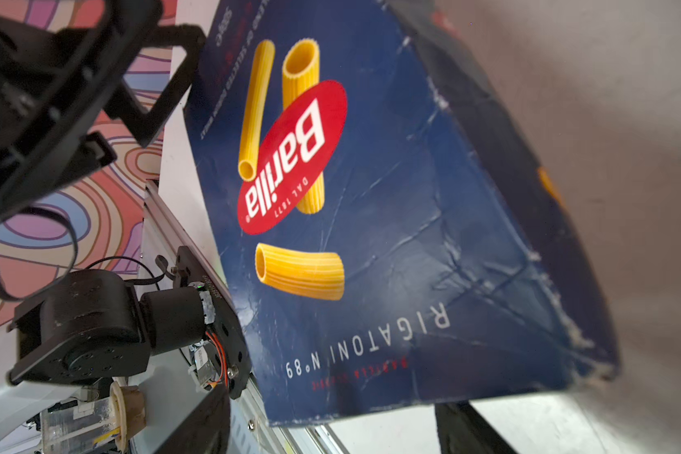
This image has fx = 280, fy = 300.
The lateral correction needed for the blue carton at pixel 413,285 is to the right.
